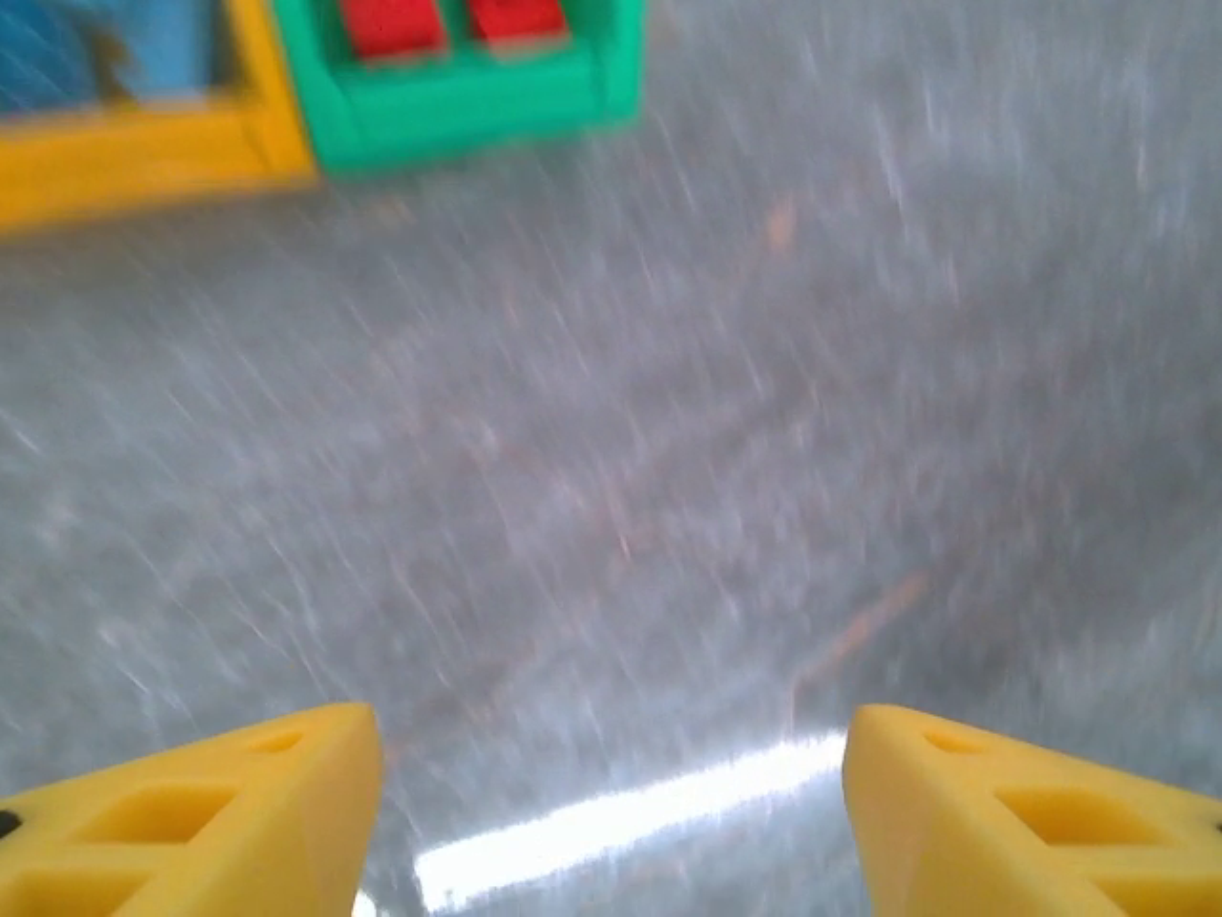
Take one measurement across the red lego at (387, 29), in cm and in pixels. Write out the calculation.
True size ≈ 3.3 cm
Edges: (348, 29), (443, 29)
Apparent size = 443 - 348 = 95 px
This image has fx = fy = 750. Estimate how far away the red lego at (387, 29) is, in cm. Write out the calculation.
Depth = focal length · true size / apparent size = 750 · 3.3 / 95 = 26.1 cm
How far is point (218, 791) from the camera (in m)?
0.070
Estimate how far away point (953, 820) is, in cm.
6.7
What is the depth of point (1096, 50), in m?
0.367
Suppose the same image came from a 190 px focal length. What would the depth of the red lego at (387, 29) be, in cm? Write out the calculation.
Depth = focal length · true size / apparent size = 190 · 3.3 / 95 = 6.6 cm
